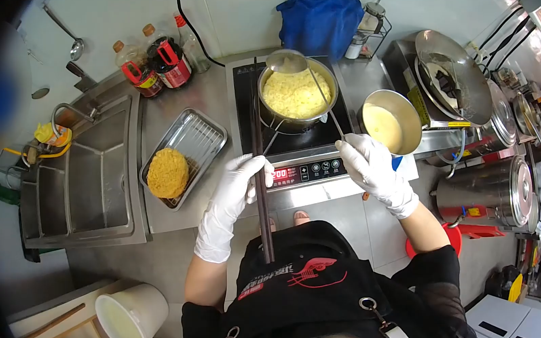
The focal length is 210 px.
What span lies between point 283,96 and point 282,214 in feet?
3.209

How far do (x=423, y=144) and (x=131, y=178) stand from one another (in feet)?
3.995

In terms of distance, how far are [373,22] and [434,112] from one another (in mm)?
421

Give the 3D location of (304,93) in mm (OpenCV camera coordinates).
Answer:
(77, -182, 476)

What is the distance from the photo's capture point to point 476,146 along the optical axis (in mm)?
746

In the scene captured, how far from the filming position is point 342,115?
0.555m

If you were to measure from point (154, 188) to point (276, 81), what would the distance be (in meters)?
0.460

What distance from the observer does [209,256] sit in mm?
309

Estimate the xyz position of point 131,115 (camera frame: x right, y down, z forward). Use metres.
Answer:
(-0.545, -0.213, 0.664)

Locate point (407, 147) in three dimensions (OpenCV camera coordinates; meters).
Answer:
(0.434, -0.075, 0.561)

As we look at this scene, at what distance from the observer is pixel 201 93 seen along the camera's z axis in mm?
795

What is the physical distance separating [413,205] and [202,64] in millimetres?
794

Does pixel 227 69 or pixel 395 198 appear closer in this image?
pixel 395 198

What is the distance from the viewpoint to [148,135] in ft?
3.011

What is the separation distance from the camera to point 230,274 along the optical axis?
1.894 feet

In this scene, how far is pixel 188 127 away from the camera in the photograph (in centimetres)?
65.8

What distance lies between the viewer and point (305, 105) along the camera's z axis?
1.547 ft

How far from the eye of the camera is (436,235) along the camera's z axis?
277mm

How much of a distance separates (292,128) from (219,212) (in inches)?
11.25

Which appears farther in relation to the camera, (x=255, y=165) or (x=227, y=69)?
(x=227, y=69)

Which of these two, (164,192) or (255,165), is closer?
(255,165)
